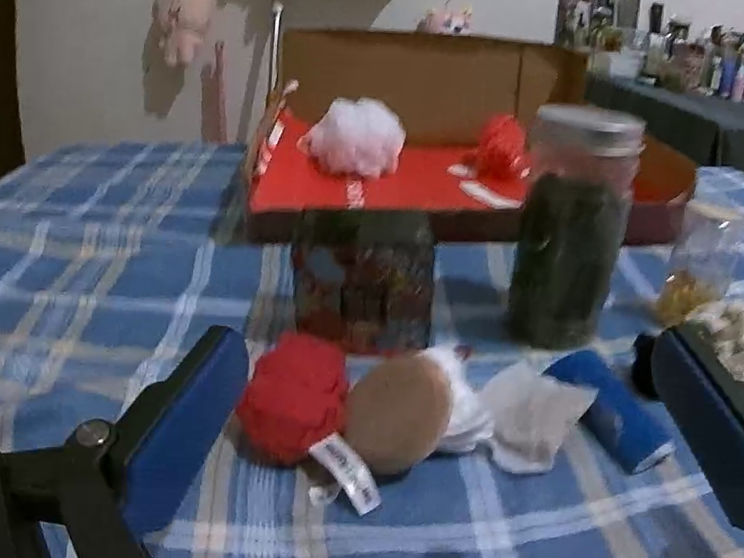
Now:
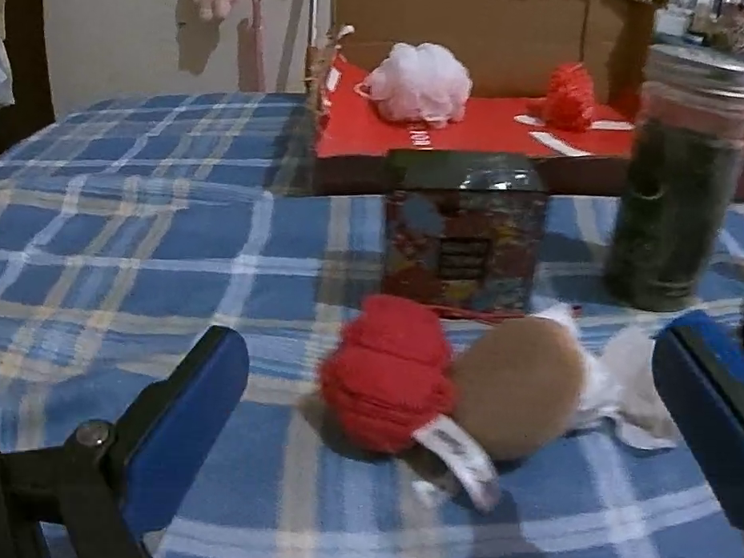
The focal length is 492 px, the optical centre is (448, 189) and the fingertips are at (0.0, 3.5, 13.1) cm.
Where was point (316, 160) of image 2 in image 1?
[250, 214]
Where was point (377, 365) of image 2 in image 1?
[284, 392]
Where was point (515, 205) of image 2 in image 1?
[404, 257]
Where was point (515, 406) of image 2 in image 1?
[392, 429]
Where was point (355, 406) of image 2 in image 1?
[262, 424]
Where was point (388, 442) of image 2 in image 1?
[287, 454]
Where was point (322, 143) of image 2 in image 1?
[254, 199]
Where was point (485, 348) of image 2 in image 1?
[373, 380]
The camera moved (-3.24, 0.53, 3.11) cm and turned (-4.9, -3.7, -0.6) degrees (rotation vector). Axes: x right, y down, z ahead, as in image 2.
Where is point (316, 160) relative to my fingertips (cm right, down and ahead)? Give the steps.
In image 1: (250, 214)
Lens distortion: too large to triangulate
Estimated depth ≈ 28.1 cm
Right of the camera ≈ -7.8 cm
Down from the camera ≈ -1.7 cm
From the fingertips = (right, down, depth) - fingertips = (-7.8, -1.7, 28.1) - (0.0, 3.5, 13.1) = (-7.8, -5.2, 15.0) cm
Between the fingers? no
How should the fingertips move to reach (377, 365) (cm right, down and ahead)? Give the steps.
In image 1: (284, 392)
Lens distortion: too large to triangulate
Estimated depth ≈ 15.1 cm
Right of the camera ≈ -2.3 cm
Down from the camera ≈ 5.7 cm
From the fingertips = (right, down, depth) - fingertips = (-2.3, 5.7, 15.1) - (0.0, 3.5, 13.1) = (-2.3, 2.2, 2.0) cm
Between the fingers? no
